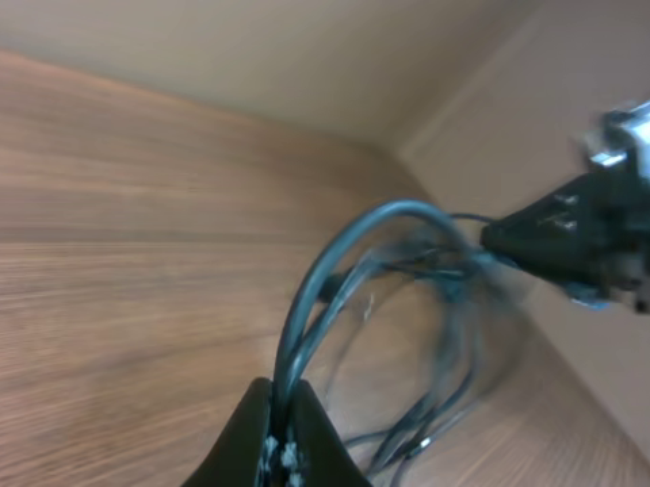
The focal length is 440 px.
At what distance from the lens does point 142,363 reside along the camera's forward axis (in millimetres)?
275

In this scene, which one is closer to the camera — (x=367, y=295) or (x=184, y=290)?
(x=184, y=290)

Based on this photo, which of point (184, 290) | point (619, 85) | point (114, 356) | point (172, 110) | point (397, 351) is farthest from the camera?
point (619, 85)

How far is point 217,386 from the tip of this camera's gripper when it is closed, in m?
0.226

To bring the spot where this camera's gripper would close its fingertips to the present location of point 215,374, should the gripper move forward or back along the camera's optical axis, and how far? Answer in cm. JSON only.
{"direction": "forward", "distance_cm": 21.2}

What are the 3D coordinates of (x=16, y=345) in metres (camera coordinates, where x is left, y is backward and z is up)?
(0.174, -0.231, -0.058)

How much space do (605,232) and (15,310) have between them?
13.84 inches

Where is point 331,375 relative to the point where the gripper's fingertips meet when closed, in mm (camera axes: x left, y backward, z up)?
(-14, -288, -81)

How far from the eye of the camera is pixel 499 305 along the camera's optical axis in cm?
75.5

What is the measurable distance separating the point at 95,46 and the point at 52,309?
31.4 centimetres

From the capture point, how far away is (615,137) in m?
0.310

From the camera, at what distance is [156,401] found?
265mm

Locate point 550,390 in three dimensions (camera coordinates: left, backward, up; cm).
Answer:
(-32.2, -65.8, -21.1)

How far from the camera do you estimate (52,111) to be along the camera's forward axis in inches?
14.65

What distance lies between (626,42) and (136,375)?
83.5 centimetres

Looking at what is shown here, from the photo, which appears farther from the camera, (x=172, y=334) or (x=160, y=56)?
(x=160, y=56)

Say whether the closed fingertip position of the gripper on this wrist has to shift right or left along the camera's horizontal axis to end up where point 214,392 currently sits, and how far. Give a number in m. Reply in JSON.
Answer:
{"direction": "left", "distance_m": 0.066}

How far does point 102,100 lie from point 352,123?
1.517 feet

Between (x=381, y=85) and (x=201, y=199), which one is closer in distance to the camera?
(x=201, y=199)

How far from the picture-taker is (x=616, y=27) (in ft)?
2.381

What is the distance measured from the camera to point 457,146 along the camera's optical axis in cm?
88.7

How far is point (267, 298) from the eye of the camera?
1.293 ft

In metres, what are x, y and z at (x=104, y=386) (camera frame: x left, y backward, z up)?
(0.131, -0.250, -0.085)

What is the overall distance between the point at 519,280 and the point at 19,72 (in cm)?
79.7

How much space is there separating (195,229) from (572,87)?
2.266 feet

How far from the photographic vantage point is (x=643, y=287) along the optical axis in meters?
0.278

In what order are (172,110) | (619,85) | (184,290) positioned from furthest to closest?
(619,85), (172,110), (184,290)
